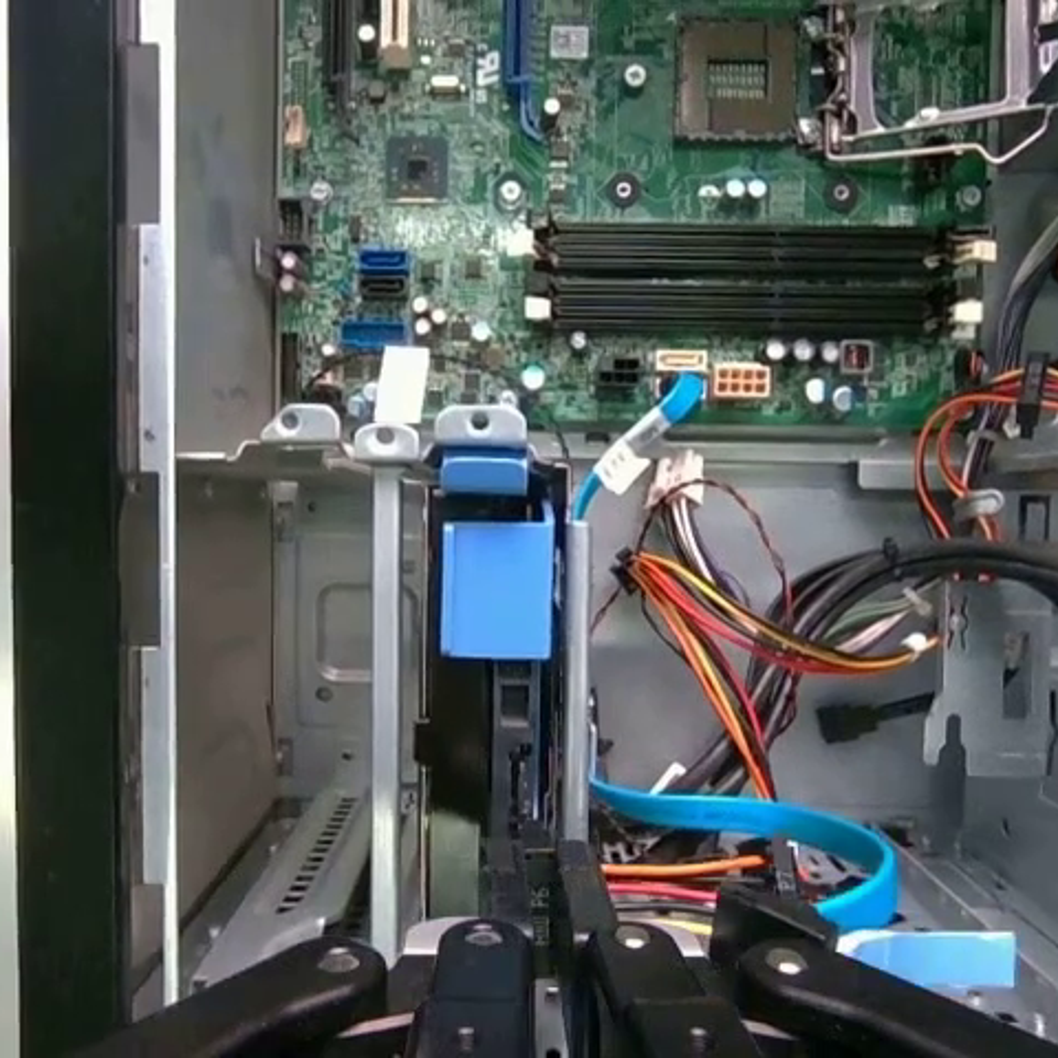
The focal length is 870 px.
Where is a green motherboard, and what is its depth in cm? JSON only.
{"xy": [514, 175], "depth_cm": 30.1}
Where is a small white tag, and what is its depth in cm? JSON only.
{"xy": [406, 362], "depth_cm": 24.8}
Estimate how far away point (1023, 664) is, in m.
0.261
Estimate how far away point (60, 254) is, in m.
0.150
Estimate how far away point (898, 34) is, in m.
0.295
